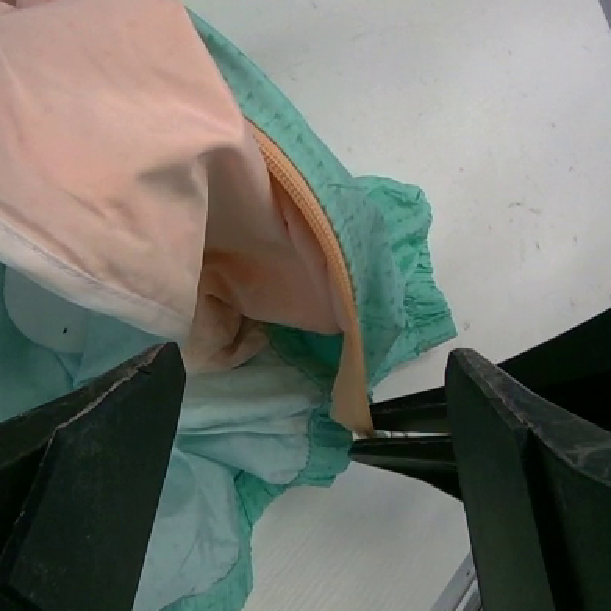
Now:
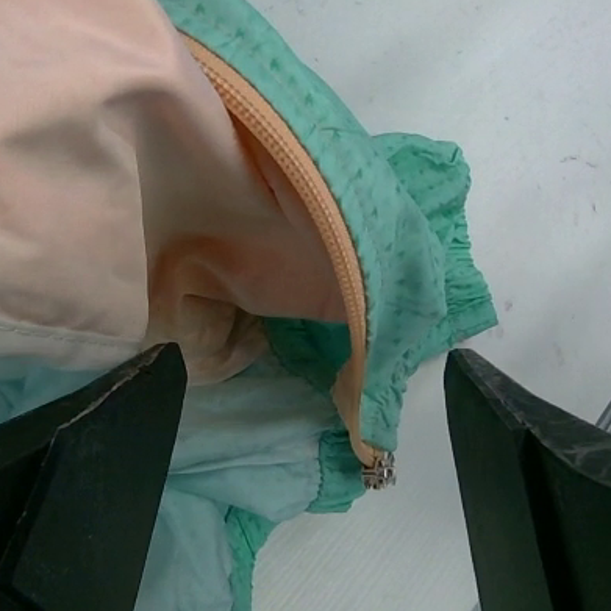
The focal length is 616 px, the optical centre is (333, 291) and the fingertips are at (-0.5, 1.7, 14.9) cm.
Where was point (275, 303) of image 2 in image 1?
[270, 312]
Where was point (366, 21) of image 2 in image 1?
[345, 87]
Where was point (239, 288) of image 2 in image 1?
[244, 296]
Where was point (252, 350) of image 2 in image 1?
[255, 345]
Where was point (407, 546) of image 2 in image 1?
[382, 525]
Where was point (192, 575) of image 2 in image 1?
[208, 513]
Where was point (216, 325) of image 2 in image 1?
[226, 324]
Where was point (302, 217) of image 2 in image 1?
[307, 246]
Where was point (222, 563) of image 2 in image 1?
[231, 510]
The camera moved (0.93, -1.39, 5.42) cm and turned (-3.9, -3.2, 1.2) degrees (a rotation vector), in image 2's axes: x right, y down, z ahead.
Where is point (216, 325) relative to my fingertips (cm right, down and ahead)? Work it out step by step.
Same point in image 1: (226, 324)
Lens distortion: small
Corrected for the turn = (226, 324) rotated by (3.9, 3.2, -1.2) degrees = (262, 284)
Disparity in x = 262 - 216 = 46 px
Pixels from centre = 262 - 333 = -71 px
Depth = (focal length * move right - pixels from centre * move ahead) / disparity = (616 * 0.93 - (-71) * 5.42) / 46 = (572.88 - (-384.82)) / 46 = 957.7 / 46 = 20.8 cm
Right of the camera = (x - centre x) * depth / focal length = (216 - 333) * 20.8 / 616 = -4.0 cm
Down from the camera = (y - centre y) * depth / focal length = (325 - 291) * 20.8 / 616 = 1.1 cm
Offset = (right, down, depth) - fingertips = (-4.0, 1.1, 20.8) - (-0.5, 1.7, 14.9) = (-3.5, -0.6, 5.9) cm
Between the fingers? no
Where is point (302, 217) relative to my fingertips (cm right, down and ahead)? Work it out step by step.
Same point in image 1: (307, 246)
Lens distortion: small
Corrected for the turn = (307, 246) rotated by (3.9, 3.2, -1.2) degrees = (340, 204)
Disparity in x = 340 - 302 = 38 px
Pixels from centre = 340 - 333 = 7 px
Depth = (focal length * move right - pixels from centre * move ahead) / disparity = (616 * 0.93 - 7 * 5.42) / 38 = (572.88 - 37.94) / 38 = 534.94 / 38 = 14.1 cm
Right of the camera = (x - centre x) * depth / focal length = (302 - 333) * 14.1 / 616 = -0.7 cm
Down from the camera = (y - centre y) * depth / focal length = (217 - 291) * 14.1 / 616 = -1.7 cm
Offset = (right, down, depth) - fingertips = (-0.7, -1.7, 14.1) - (-0.5, 1.7, 14.9) = (-0.2, -3.4, -0.8) cm
Between the fingers? no
